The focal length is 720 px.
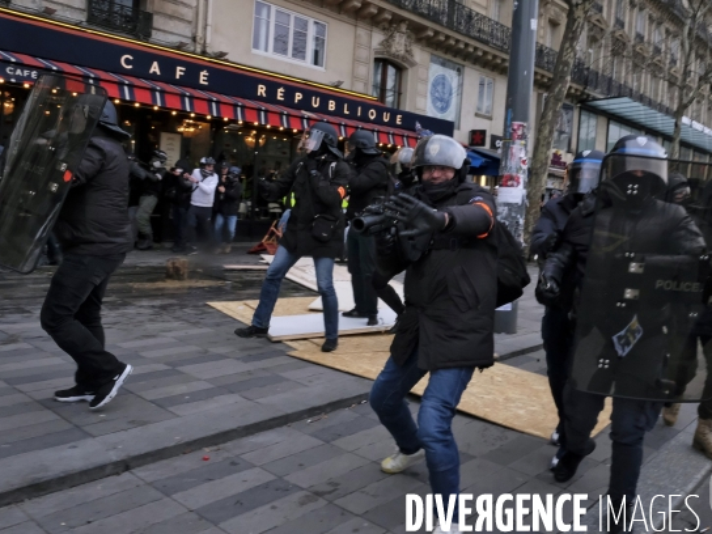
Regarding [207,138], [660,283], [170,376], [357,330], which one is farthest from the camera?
[207,138]

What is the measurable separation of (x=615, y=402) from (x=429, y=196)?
1244 millimetres

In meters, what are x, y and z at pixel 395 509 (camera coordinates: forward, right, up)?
(3.47, 0.19, -1.18)

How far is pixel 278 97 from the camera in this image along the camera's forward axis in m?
15.1

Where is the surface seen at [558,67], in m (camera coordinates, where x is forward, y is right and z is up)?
(15.22, 4.29, 4.24)

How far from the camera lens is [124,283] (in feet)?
29.5

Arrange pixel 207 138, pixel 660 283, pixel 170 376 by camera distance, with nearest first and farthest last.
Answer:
pixel 660 283 → pixel 170 376 → pixel 207 138

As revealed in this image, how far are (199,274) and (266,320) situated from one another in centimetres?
410

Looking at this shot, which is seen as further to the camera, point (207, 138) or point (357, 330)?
point (207, 138)

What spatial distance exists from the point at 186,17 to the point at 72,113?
1132 cm

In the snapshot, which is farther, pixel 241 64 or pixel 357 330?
pixel 241 64

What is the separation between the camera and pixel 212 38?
14.9m

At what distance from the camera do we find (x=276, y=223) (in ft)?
46.8

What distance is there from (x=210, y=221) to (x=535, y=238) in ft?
31.2

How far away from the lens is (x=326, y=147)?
19.7ft

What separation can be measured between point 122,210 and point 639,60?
34717 mm

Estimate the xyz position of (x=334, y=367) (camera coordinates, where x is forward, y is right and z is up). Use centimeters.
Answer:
(572, -17, -80)

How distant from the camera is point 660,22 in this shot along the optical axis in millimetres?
36182

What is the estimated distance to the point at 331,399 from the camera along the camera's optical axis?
4921 mm

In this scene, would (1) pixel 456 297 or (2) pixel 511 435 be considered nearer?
(1) pixel 456 297

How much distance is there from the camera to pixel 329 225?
6.00 metres

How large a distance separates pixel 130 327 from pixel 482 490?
13.2 ft

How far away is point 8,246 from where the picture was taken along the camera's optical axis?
4223 mm
